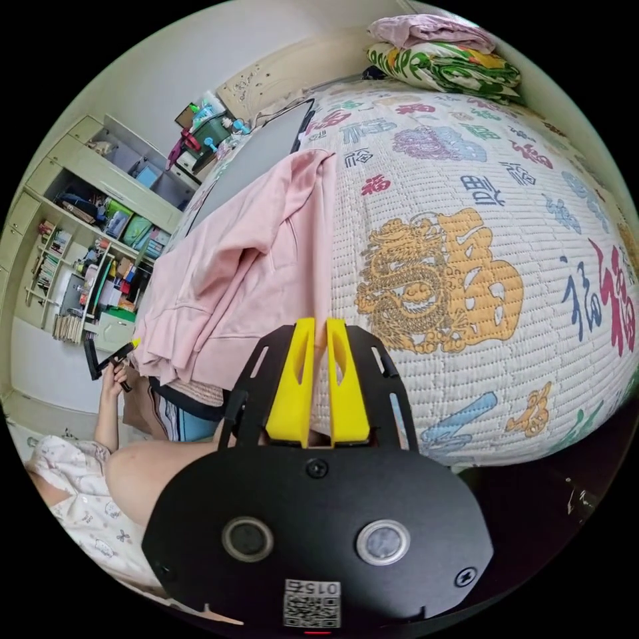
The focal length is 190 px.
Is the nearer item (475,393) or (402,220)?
(475,393)

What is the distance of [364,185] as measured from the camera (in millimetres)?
259

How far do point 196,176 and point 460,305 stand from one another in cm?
263.6

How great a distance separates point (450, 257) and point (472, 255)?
0.03 m

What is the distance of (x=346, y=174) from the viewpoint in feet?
0.93

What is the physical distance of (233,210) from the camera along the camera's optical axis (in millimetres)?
337

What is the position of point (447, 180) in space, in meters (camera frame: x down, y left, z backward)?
(-0.223, -0.198, -0.195)

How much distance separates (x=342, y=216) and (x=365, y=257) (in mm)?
95

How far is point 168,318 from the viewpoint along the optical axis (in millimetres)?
338

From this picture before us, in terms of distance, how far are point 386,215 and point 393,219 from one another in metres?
0.01

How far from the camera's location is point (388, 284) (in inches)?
7.88

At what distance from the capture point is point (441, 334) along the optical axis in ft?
0.54

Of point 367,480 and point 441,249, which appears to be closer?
point 367,480

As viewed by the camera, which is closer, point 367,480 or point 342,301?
point 367,480

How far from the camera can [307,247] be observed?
9.59 inches

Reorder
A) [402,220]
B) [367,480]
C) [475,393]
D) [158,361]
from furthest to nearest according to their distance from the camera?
[158,361], [402,220], [475,393], [367,480]

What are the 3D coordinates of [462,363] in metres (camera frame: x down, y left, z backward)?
(0.037, -0.139, -0.148)

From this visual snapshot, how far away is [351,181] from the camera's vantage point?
0.28 m

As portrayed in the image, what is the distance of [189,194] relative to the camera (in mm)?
2126

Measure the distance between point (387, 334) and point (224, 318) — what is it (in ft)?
0.80

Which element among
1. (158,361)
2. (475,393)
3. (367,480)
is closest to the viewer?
(367,480)

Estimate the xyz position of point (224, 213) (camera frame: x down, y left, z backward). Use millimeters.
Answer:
(-255, 218, -355)

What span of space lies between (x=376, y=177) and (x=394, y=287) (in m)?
0.21
